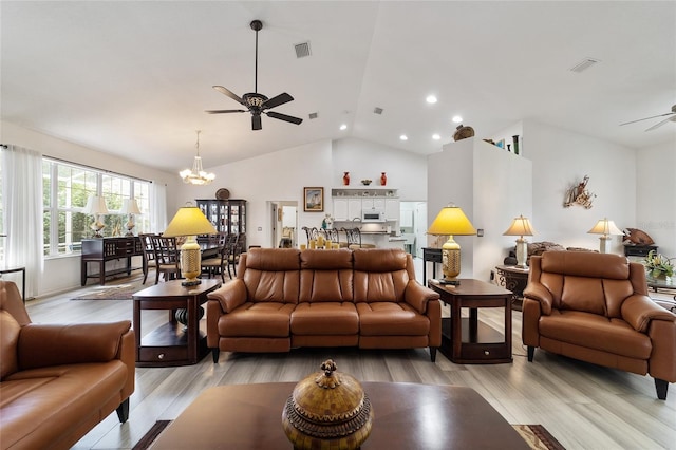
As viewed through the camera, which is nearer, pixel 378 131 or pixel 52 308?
pixel 52 308

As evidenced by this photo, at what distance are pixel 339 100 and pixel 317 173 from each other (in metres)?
2.79

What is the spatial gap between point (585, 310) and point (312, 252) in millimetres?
2698

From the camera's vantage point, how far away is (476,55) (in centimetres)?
390

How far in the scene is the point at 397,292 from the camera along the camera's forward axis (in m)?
3.04

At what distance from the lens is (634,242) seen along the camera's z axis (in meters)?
5.65

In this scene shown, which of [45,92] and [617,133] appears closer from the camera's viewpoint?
[45,92]

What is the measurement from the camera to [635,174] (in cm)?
589

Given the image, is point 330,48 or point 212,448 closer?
point 212,448

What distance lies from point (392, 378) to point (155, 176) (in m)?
8.06

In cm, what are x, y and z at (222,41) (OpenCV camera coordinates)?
(-145, -229, 348)

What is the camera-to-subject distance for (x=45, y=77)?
133 inches

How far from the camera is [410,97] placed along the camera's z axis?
18.0 feet

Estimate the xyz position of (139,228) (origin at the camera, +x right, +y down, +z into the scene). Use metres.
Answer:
(-5.21, 0.10, 7.32)

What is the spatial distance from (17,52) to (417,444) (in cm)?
494

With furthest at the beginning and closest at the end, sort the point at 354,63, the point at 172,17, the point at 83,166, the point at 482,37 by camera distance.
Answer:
the point at 83,166
the point at 354,63
the point at 482,37
the point at 172,17

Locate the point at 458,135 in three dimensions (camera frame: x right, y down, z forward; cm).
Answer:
(206, -152, 473)

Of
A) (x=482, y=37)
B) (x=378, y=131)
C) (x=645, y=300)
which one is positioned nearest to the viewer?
(x=645, y=300)

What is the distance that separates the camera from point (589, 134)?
5695 millimetres

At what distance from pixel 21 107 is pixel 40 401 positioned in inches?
188

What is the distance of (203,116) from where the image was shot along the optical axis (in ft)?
17.2

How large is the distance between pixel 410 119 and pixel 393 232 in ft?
11.5

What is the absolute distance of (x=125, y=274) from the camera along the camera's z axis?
6.48m
